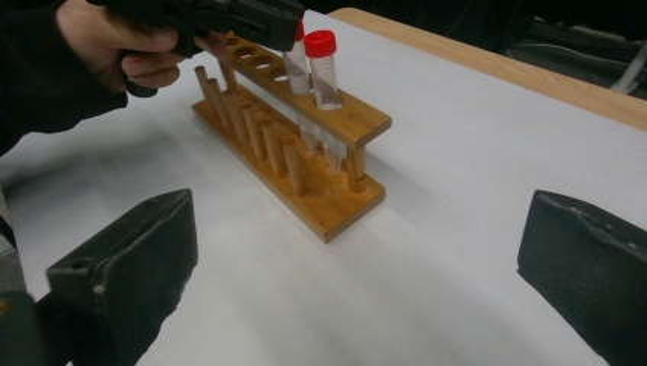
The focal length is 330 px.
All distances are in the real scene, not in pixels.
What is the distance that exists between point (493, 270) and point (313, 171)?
160mm

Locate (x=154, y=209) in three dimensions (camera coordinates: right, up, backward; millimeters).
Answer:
(-38, -6, -74)

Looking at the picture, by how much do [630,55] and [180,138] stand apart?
2056 millimetres

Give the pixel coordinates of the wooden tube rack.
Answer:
(305, 153)

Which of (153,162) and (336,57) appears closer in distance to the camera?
(153,162)

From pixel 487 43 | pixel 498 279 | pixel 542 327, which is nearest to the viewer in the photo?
pixel 542 327

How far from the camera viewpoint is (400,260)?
24.6cm

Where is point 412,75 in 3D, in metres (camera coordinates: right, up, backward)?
(0.114, 0.137, -0.422)

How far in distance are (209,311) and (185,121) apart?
9.65 inches

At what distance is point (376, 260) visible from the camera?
0.25m

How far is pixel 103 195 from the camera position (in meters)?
0.31

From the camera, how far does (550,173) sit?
293 millimetres

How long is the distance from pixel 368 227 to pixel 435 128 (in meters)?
0.15

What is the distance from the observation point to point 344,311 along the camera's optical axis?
22.2 cm

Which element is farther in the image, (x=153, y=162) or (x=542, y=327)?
(x=153, y=162)

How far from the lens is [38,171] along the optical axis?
0.34 m

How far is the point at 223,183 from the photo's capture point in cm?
31.5

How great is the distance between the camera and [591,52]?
1.59 m
